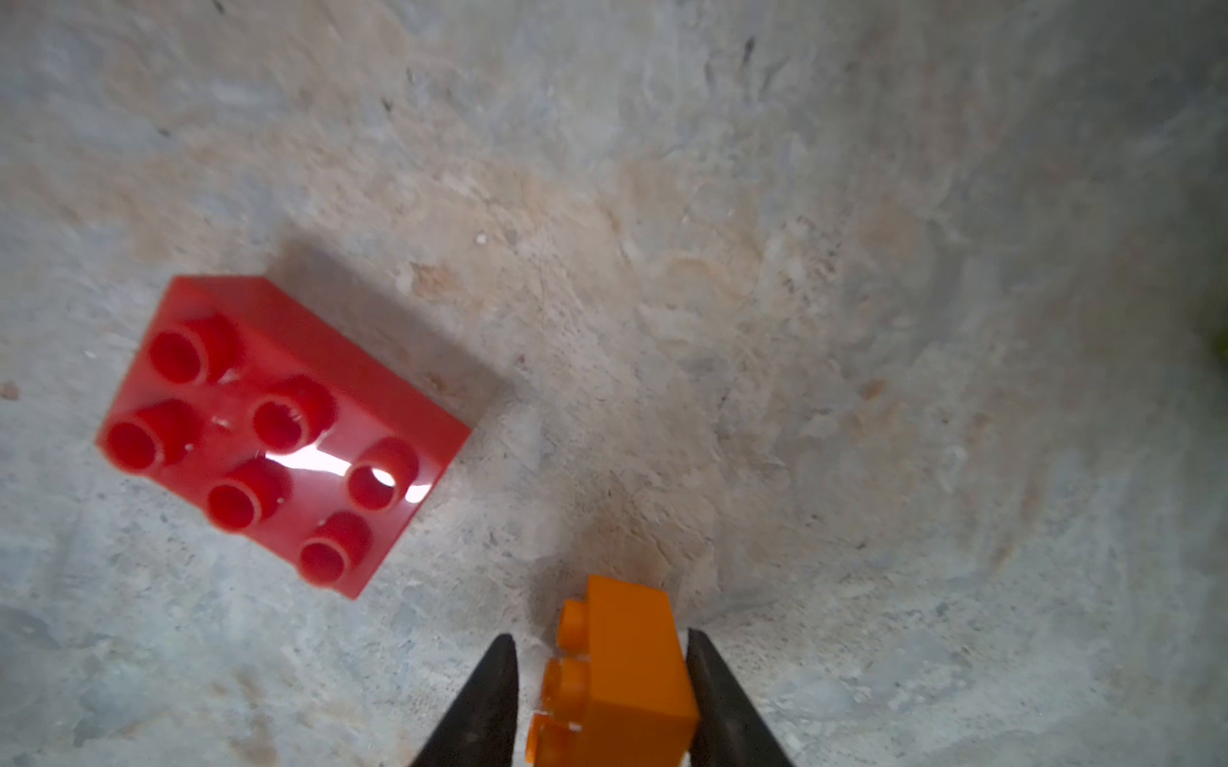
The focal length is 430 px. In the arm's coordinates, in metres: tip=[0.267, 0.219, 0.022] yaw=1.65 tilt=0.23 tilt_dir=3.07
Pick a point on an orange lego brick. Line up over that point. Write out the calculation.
Orange lego brick: pixel (620, 712)
Where the gripper would land: (598, 651)
Error right in the image ≈ 0.004 m
Error up in the image ≈ 0.007 m (as if seen from straight overhead; perspective puts the point's pixel below the landing spot)
Image right, in the arm's axes = (cos(yaw), sin(yaw)) = (cos(1.65), sin(1.65)) = (-0.079, 0.997)
Image up, in the arm's axes = (-sin(yaw), cos(yaw)) = (-0.997, -0.079)
Move = error right × image right + error up × image up = 0.004 × (-0.079, 0.997) + 0.007 × (-0.997, -0.079) = (-0.007, 0.003) m
Goal = tip + move = (0.267, 0.219) + (-0.007, 0.003) = (0.260, 0.222) m
Distance to move = √((-0.007)² + 0.003²) = 0.008 m
Lined up before the move (within 0.02 m)? 0.008 < 0.02, so yes
